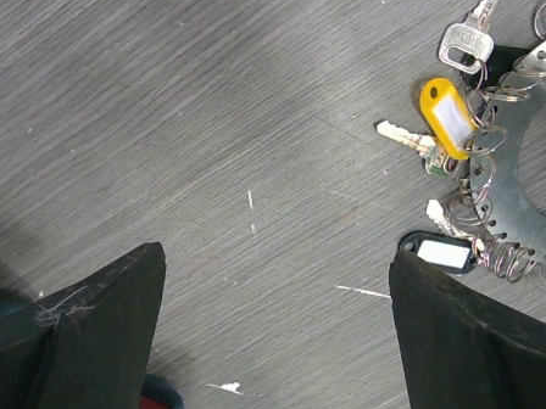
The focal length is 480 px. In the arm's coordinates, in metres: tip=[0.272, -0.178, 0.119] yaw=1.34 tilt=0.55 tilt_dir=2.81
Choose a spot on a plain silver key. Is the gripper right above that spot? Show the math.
Plain silver key: at (468, 37)
Going straight down, the gripper lands at: (264, 165)
Error right in the image ≈ 0.101 m
Error up in the image ≈ 0.066 m
Image right, in the arm's axes = (cos(yaw), sin(yaw)) = (cos(1.34), sin(1.34)) = (0.229, 0.973)
Image up, in the arm's axes = (-sin(yaw), cos(yaw)) = (-0.973, 0.229)
Move = error right × image right + error up × image up = 0.101 × (0.229, 0.973) + 0.066 × (-0.973, 0.229) = (-0.041, 0.113) m
Goal = tip + move = (0.272, -0.178) + (-0.041, 0.113) = (0.231, -0.065) m
Distance to move = √((-0.041)² + 0.113²) = 0.120 m
Lined up (within 0.02 m)? 0.120 ≥ 0.02, so no
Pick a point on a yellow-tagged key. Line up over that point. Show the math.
Yellow-tagged key: at (444, 107)
Going straight down, the gripper lands at: (264, 165)
Error right in the image ≈ 0.091 m
Error up in the image ≈ 0.032 m
Image right, in the arm's axes = (cos(yaw), sin(yaw)) = (cos(1.34), sin(1.34)) = (0.229, 0.973)
Image up, in the arm's axes = (-sin(yaw), cos(yaw)) = (-0.973, 0.229)
Move = error right × image right + error up × image up = 0.091 × (0.229, 0.973) + 0.032 × (-0.973, 0.229) = (-0.010, 0.096) m
Goal = tip + move = (0.272, -0.178) + (-0.010, 0.096) = (0.262, -0.082) m
Distance to move = √((-0.010)² + 0.096²) = 0.097 m
Lined up to begin with (within 0.02 m)? 0.097 ≥ 0.02, so no
